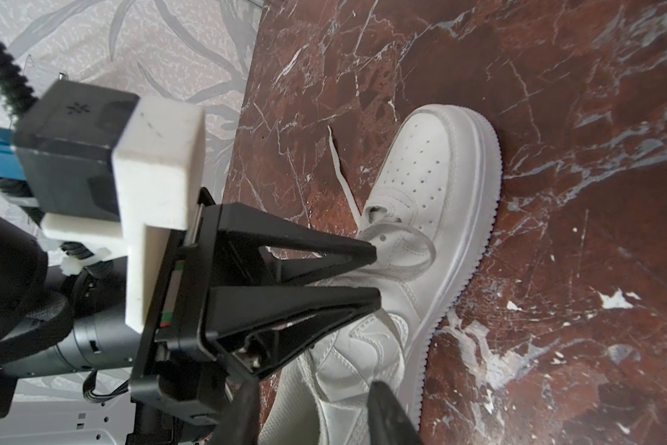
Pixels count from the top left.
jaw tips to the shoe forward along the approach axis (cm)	11.7
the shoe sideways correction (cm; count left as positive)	-7.5
